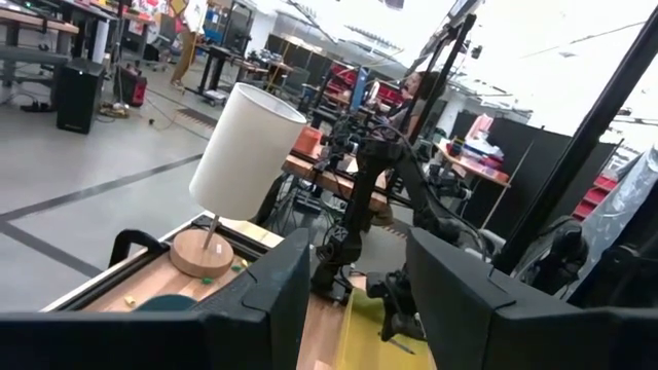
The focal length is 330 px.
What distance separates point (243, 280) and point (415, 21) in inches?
215.77

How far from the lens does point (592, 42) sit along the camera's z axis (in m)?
3.660

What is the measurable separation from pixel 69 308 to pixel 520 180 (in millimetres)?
4013

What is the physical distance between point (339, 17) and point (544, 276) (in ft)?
15.100

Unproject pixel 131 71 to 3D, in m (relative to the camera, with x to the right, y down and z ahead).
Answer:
(-2.505, -1.458, 4.131)

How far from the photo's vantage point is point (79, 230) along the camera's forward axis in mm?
1973

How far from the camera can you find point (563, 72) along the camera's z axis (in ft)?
13.369

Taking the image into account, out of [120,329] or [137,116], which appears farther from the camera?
[137,116]

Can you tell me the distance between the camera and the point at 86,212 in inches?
84.81

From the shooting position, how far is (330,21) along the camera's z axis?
5.194 metres

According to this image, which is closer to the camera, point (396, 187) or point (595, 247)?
point (396, 187)

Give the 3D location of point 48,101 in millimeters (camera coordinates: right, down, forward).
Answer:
(-2845, -873, 3319)

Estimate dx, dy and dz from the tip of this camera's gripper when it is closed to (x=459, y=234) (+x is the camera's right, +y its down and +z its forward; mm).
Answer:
(222, 66, 492)

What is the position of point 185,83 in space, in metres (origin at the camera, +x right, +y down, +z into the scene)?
(-2.562, -1.833, 5.832)

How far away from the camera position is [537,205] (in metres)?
0.716

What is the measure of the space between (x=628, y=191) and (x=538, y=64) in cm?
269.0

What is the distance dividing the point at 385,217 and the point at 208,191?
1396mm

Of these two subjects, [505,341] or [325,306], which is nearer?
[505,341]

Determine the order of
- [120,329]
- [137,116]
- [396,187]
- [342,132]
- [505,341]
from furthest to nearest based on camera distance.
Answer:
1. [137,116]
2. [396,187]
3. [342,132]
4. [505,341]
5. [120,329]

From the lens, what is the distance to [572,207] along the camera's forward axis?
2837 mm

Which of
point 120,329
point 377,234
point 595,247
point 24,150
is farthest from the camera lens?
point 377,234

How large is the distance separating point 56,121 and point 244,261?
11.184ft

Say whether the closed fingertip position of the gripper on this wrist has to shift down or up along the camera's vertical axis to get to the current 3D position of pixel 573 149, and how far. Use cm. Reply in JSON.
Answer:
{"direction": "up", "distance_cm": 9.7}

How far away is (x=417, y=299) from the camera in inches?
3.74

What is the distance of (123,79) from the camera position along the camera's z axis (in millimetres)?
4071

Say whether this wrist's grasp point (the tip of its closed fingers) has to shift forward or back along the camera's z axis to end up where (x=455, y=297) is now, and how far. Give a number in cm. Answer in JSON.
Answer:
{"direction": "back", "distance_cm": 3.6}

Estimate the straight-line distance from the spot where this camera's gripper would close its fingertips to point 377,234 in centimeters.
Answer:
353.1
